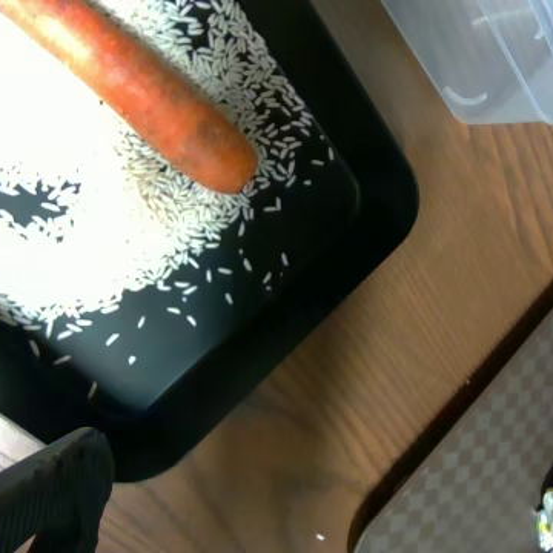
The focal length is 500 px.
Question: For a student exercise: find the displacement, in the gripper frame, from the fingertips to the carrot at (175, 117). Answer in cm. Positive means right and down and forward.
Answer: [-6.5, -4.4, 12.6]

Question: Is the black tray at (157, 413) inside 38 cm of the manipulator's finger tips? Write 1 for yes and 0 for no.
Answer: 1

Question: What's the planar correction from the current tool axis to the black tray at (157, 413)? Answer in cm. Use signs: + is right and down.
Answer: [-8.8, 8.5]

